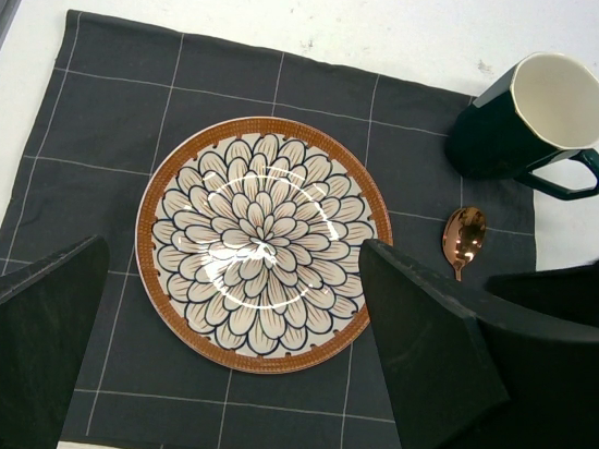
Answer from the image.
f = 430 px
Based on the photo, which is farther from the gripper's fingertips: the mug at pixel (552, 120) or the patterned plate at pixel (257, 215)? -> the mug
Considering only the image's vertical axis, to reach the spoon at pixel (465, 229), which way does the mug at pixel (552, 120) need to move? -> down
Should the placemat at pixel (134, 87) go left or right if it is to be horizontally centred in this photo? -> right
If the placemat at pixel (134, 87) stays put, which way does the spoon at pixel (465, 229) go to reach it, right or left? -> left
To head to the placemat at pixel (134, 87), should the patterned plate at pixel (257, 215) move down or up in the image? -> up
